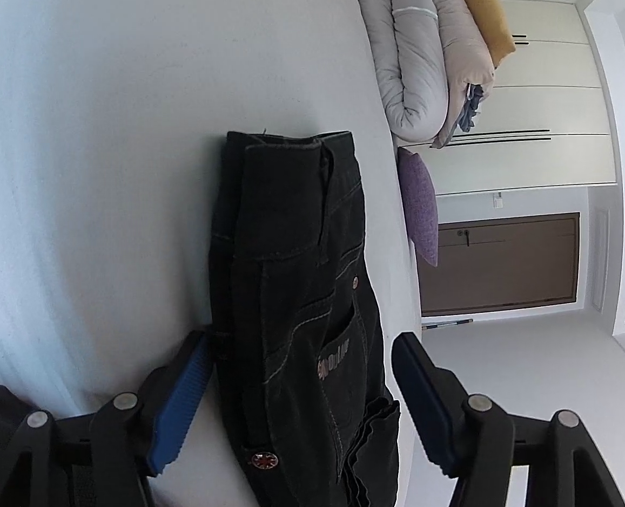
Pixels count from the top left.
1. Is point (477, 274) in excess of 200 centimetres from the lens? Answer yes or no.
yes
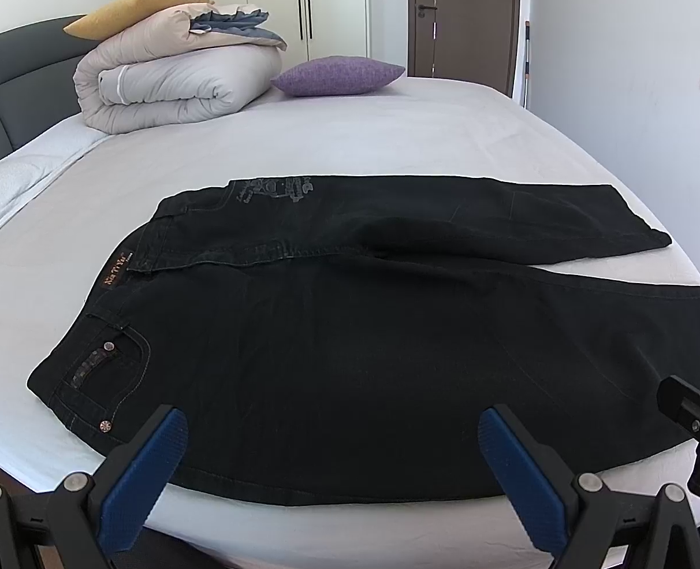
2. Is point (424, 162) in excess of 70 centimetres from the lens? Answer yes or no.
no
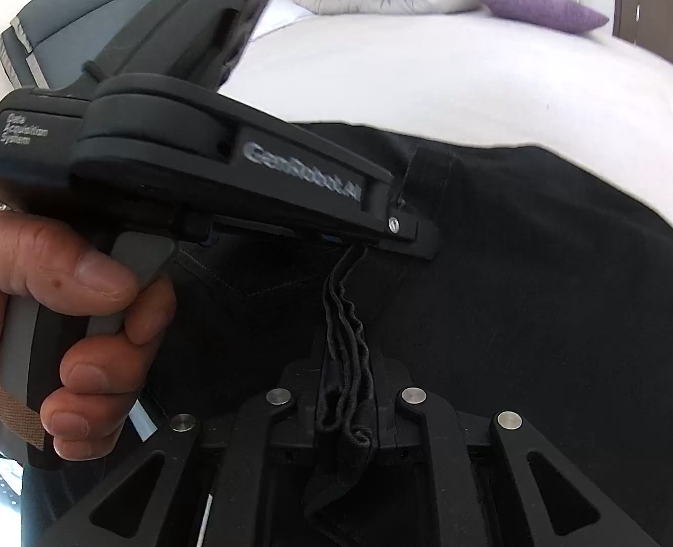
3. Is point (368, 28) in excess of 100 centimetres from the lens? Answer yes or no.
no
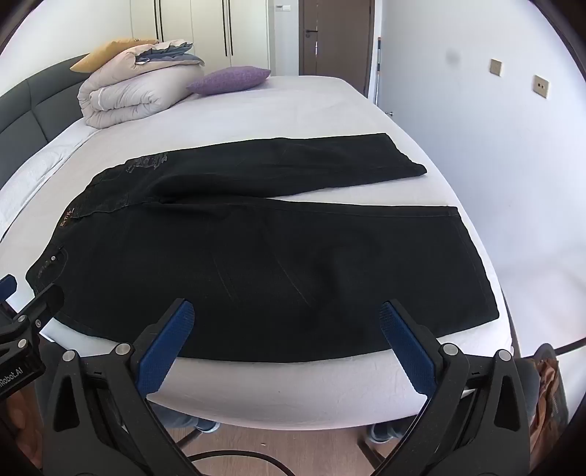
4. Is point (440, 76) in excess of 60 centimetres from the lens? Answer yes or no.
yes
